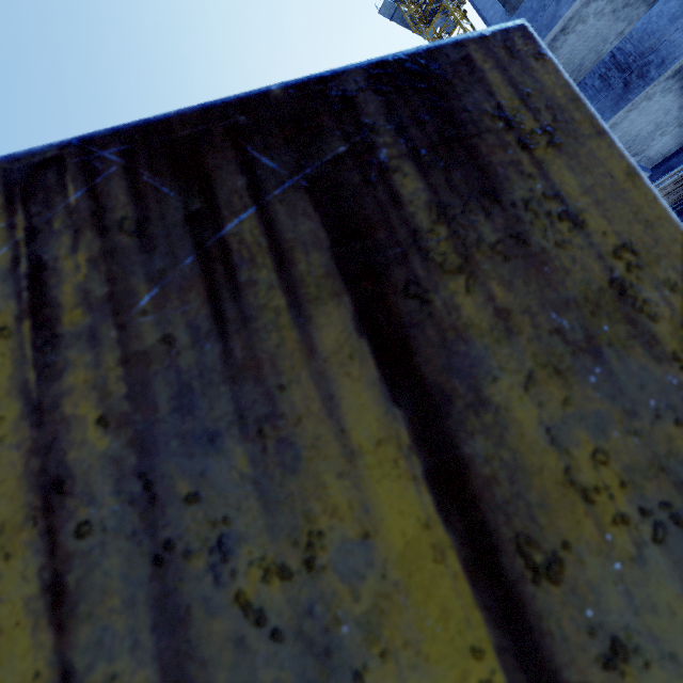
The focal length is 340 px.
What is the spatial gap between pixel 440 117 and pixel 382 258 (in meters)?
0.18

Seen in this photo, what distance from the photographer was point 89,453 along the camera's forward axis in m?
0.26

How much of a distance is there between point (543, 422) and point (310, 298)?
0.70 feet

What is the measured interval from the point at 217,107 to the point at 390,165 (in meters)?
0.20

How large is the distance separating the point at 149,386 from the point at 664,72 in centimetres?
1523

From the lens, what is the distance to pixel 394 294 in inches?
11.9

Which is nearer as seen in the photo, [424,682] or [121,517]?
[424,682]

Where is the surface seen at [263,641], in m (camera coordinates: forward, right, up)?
(0.23, -0.05, -0.20)

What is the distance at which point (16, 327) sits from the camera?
0.97ft

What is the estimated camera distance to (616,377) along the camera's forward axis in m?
0.28

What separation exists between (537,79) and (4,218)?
0.57 meters

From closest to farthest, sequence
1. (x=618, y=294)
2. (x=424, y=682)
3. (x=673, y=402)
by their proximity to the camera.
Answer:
(x=424, y=682)
(x=673, y=402)
(x=618, y=294)

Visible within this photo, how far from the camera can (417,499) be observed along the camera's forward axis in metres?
0.25

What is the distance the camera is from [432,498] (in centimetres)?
25

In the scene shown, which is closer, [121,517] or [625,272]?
[121,517]

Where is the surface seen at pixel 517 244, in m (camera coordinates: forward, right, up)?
(0.32, 0.16, 0.09)

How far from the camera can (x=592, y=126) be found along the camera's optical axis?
36cm

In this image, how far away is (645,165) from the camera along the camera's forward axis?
51.1ft

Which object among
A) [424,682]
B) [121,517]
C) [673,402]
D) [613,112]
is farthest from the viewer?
[613,112]

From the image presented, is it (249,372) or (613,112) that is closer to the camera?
(249,372)

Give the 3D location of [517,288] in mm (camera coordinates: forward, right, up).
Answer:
(302, 155, 47)

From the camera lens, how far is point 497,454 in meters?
0.26

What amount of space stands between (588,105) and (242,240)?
1.29 feet
